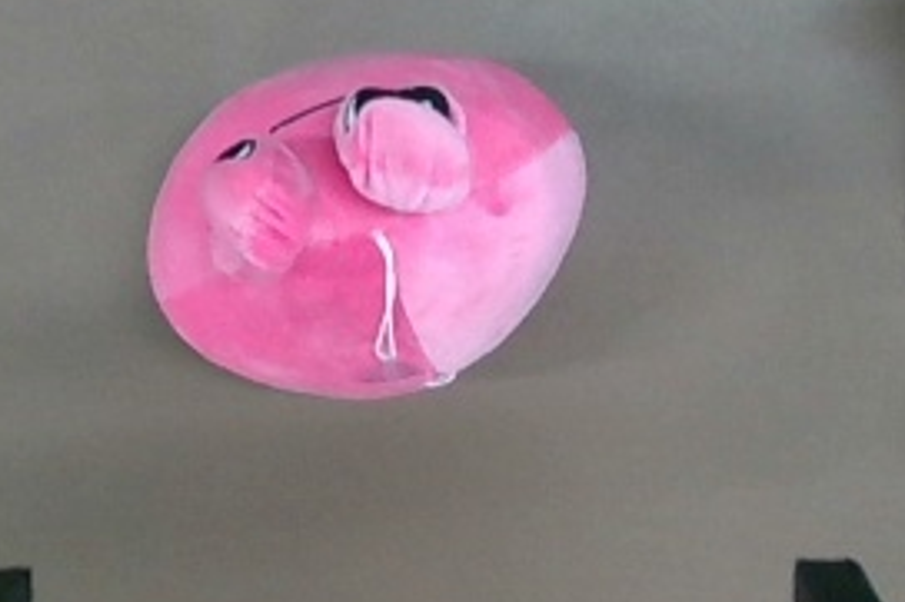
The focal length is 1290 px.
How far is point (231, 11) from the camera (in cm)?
63.3
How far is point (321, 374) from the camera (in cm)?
53.5
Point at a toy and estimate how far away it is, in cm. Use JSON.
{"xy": [364, 221], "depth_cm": 47.7}
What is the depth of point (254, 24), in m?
0.63
